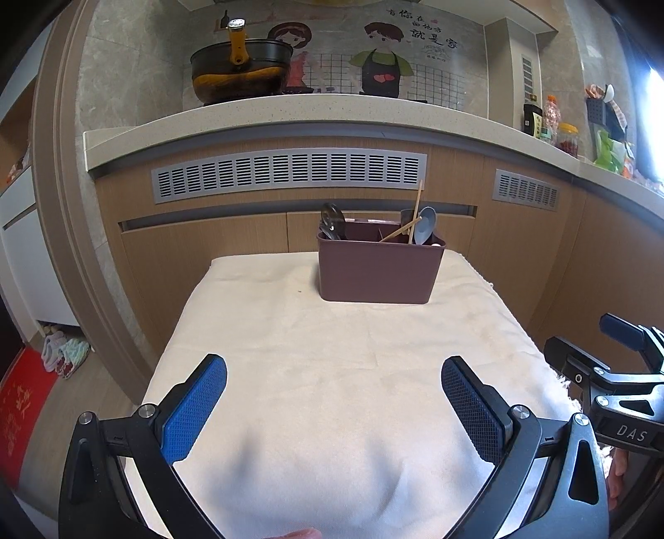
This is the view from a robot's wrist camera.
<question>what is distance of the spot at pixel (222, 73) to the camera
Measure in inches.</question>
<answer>17.3</answer>
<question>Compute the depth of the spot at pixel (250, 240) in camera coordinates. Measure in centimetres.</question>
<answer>52.5</answer>
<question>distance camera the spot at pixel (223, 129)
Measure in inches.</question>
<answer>15.0</answer>
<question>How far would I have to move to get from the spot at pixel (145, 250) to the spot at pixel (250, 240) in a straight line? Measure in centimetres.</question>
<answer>28.5</answer>
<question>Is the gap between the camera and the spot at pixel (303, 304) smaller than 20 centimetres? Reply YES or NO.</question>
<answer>NO</answer>
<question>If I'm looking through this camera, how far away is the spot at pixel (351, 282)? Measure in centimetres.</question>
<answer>37.5</answer>
